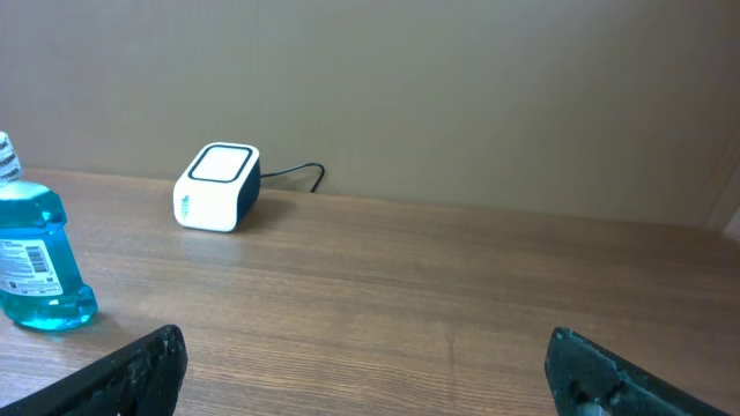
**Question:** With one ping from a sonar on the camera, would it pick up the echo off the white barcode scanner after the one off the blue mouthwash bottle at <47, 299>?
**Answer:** yes

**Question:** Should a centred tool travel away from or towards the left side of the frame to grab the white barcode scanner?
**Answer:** towards

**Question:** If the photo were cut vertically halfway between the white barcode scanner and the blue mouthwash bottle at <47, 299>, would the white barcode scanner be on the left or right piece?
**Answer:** right

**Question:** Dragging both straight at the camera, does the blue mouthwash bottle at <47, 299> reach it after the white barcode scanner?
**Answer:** no

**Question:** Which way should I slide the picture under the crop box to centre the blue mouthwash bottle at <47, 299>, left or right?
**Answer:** right

